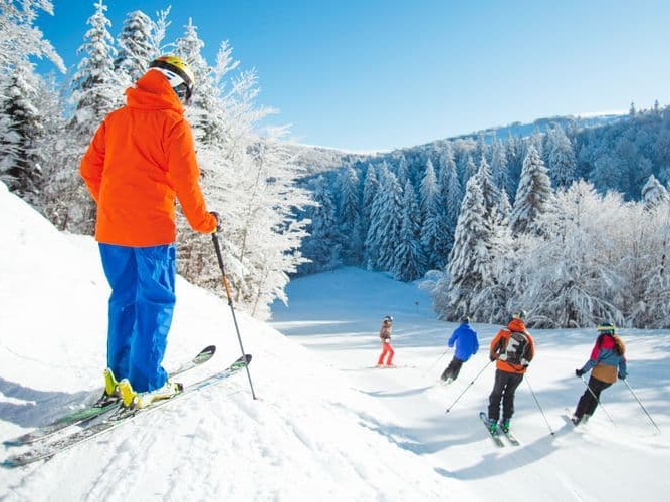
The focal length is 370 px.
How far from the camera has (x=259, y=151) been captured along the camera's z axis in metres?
16.5

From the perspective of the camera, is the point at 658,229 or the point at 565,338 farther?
the point at 658,229

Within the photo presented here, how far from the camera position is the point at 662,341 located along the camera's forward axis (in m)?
10.7

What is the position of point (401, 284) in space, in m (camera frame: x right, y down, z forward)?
(9.63, 4.79, 51.65)

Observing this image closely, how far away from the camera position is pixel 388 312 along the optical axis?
39164 mm

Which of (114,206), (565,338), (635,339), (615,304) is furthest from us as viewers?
(615,304)

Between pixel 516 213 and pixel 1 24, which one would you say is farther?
pixel 516 213

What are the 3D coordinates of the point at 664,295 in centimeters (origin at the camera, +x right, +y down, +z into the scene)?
(1898, 257, 1927)

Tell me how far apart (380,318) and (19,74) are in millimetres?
29559

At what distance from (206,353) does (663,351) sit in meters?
12.1

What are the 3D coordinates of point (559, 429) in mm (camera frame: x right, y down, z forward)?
(3362, 2671, 5177)

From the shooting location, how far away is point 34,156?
75.3 feet

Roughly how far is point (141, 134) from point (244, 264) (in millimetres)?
13427

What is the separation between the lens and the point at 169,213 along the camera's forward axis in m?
2.91

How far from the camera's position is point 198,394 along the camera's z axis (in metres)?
3.04

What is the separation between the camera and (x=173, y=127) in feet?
9.15

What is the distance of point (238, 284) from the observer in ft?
49.0

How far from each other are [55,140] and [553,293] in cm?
2559

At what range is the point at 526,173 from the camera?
29.2m

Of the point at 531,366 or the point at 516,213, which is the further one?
the point at 516,213

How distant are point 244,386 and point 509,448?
11.9ft

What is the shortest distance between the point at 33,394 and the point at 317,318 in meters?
33.5

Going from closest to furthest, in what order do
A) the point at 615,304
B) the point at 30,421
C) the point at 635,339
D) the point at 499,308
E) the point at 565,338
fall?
the point at 30,421, the point at 635,339, the point at 565,338, the point at 615,304, the point at 499,308
